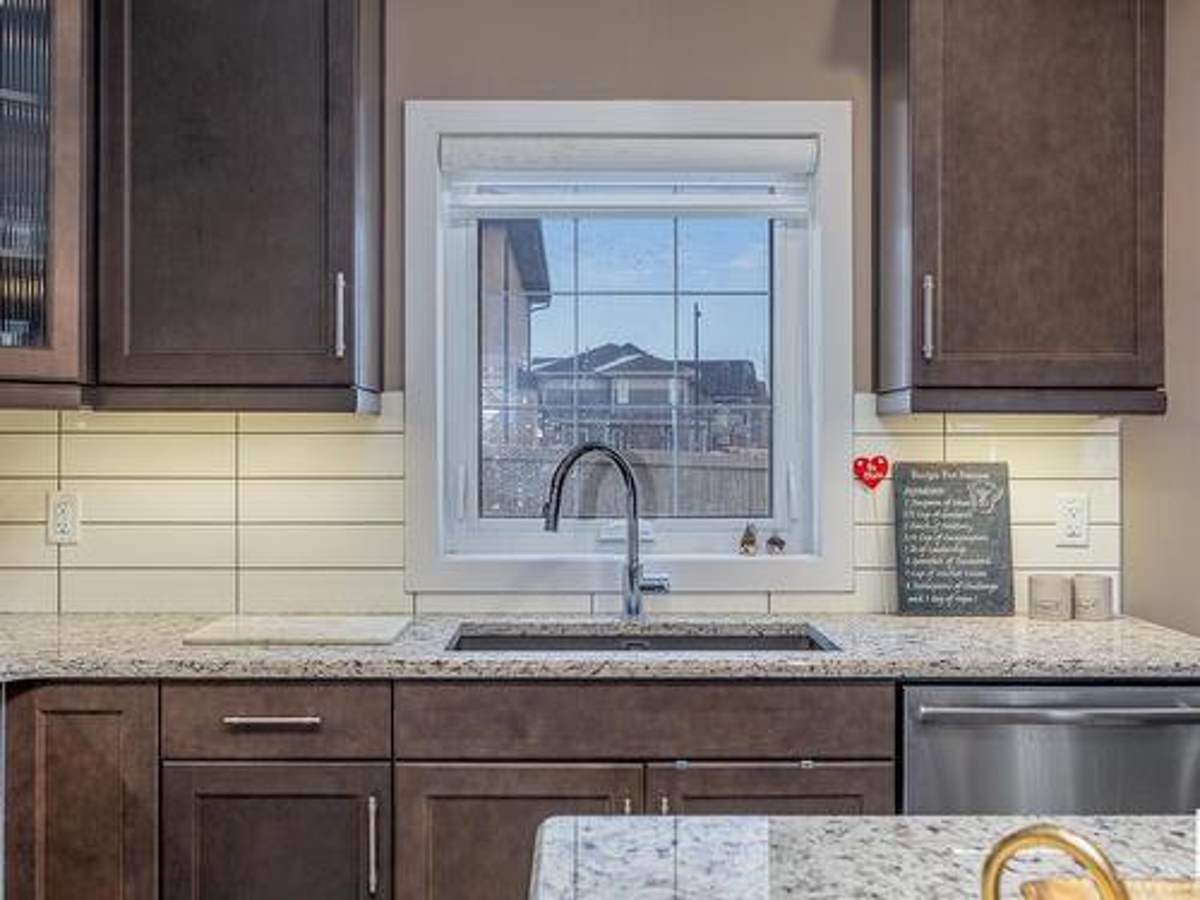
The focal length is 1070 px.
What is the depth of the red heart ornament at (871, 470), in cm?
245.7
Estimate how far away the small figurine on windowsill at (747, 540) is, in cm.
253.7
